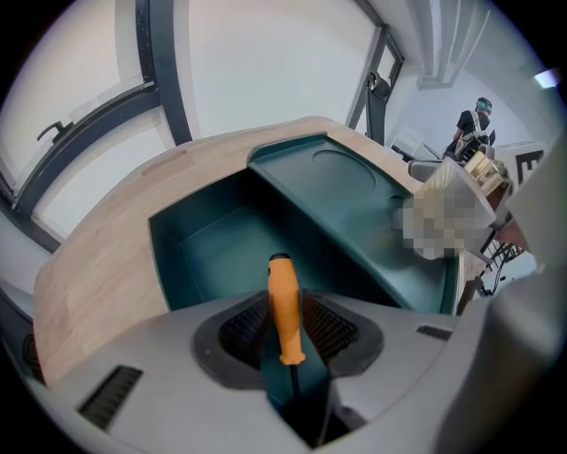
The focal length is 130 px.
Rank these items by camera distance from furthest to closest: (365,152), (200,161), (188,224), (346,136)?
(346,136), (365,152), (200,161), (188,224)

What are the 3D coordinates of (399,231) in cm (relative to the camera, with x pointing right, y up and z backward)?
(9.9, -0.4, -9.4)

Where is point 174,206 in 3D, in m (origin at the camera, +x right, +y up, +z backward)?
(-0.105, 0.020, -0.108)

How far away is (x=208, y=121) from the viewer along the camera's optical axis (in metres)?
0.484

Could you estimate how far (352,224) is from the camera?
0.097 m

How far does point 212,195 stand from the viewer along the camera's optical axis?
0.131 meters

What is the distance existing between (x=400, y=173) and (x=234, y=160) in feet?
1.511

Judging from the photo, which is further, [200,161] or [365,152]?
[365,152]

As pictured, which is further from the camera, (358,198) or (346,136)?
(346,136)

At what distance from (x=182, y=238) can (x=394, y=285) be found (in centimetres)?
20.6

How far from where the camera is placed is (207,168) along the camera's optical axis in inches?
8.65

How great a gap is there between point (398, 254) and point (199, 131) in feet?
2.603

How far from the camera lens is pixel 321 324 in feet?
0.238

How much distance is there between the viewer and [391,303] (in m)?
0.070

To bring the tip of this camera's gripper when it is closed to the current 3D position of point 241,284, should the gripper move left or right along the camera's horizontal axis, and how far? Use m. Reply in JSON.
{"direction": "left", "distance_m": 0.050}

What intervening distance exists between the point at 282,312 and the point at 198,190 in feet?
0.443

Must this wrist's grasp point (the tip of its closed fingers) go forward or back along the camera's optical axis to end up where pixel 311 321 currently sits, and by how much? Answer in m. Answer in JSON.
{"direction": "back", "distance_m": 0.027}

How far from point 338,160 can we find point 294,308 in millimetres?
163

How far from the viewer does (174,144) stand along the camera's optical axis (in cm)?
39.7

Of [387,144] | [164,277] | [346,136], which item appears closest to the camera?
[164,277]

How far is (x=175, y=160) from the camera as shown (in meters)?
0.228

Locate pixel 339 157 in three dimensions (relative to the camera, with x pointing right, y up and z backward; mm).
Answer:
(69, 86, -147)

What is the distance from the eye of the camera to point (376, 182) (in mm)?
126

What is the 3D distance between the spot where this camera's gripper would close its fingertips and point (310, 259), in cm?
4.2

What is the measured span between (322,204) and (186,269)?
0.487 ft

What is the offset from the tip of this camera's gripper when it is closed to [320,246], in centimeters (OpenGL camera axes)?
(2.3, 3.6, -0.1)

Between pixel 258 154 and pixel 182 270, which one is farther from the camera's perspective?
pixel 258 154
